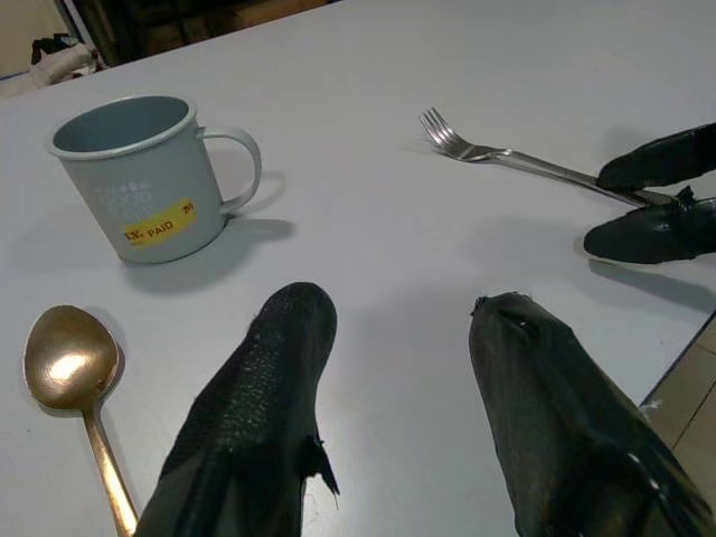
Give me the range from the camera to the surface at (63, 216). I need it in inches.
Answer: 12.7 inches
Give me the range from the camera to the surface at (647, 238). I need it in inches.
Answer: 8.3 inches
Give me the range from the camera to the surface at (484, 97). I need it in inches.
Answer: 15.9 inches
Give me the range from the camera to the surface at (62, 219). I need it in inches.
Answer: 12.5 inches
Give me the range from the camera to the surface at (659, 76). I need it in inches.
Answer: 15.8 inches
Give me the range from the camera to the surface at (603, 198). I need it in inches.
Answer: 11.2 inches
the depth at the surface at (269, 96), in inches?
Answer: 17.8 inches
